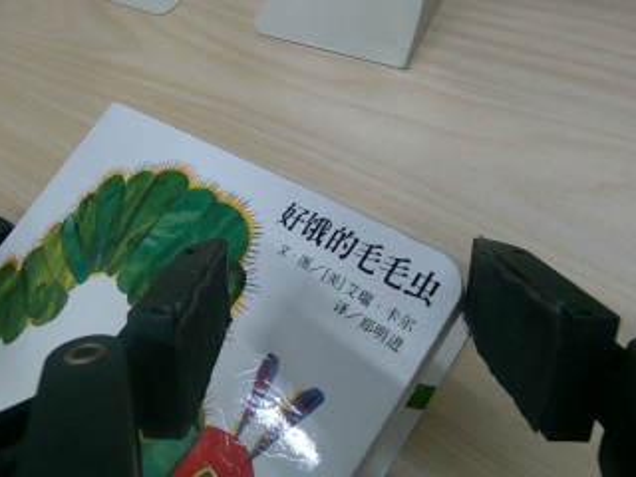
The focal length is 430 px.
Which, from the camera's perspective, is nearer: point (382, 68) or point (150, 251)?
point (150, 251)

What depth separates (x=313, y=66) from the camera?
7.81 inches

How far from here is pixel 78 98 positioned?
229 millimetres

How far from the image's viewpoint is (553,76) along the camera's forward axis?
170 millimetres

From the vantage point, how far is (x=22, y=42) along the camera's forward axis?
25.6 cm

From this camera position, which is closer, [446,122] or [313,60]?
[446,122]

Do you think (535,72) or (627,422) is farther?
(535,72)

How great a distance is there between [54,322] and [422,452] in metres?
0.146

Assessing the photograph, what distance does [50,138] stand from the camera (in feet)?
0.739

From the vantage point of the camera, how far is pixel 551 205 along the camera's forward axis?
0.508ft

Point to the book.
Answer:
[356,299]

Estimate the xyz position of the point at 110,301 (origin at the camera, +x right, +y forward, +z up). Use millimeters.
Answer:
(-80, 165, -24)

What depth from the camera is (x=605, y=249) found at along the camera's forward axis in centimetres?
14.6

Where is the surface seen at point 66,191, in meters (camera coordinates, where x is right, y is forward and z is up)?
(-0.113, 0.190, 0.021)

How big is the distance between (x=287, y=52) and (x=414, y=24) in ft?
0.194

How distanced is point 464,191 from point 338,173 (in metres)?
0.050

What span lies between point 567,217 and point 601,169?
0.072 feet

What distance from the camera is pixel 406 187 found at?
6.68 inches
